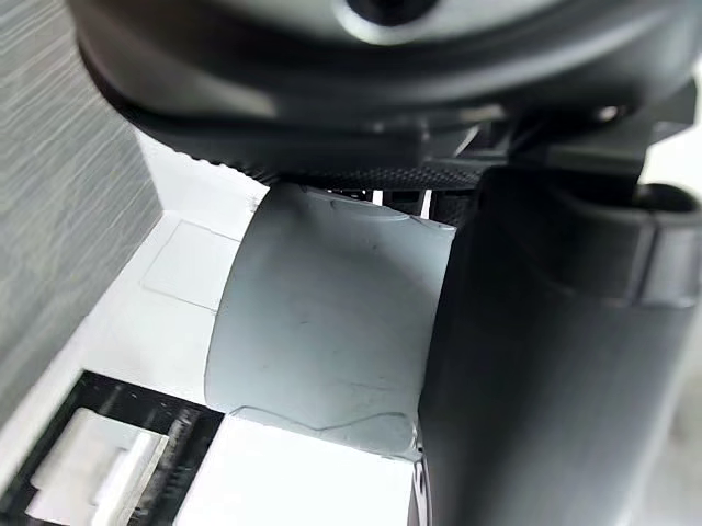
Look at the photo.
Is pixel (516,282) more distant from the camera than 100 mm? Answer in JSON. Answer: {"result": false}
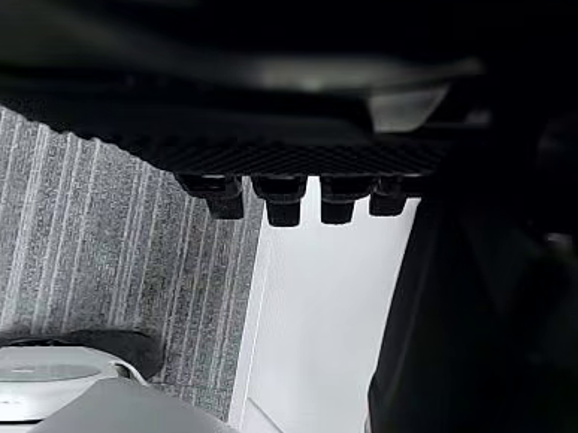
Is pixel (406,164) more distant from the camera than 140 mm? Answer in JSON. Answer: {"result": false}
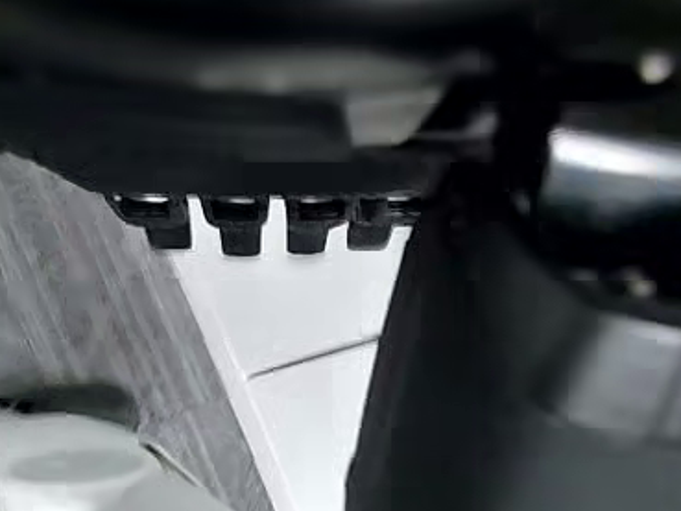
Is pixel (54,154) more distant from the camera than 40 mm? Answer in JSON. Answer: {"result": true}
